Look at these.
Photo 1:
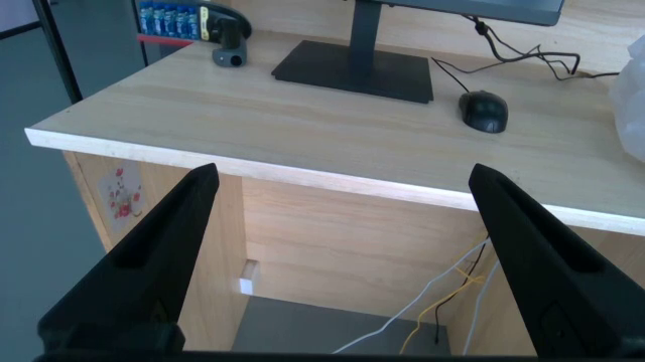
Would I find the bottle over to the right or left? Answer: left
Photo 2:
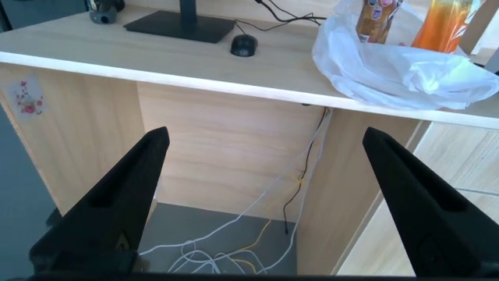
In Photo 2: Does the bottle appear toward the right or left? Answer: right
